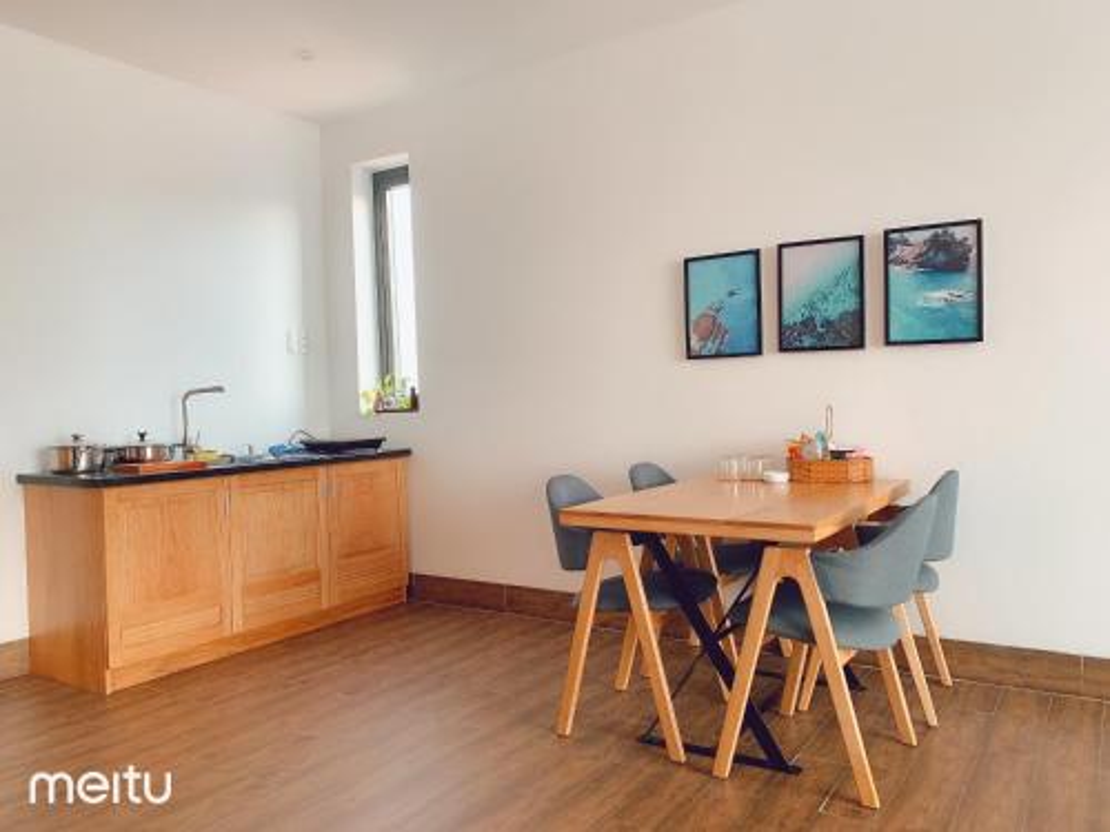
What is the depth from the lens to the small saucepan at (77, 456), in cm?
367.8
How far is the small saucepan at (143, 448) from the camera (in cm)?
380.9
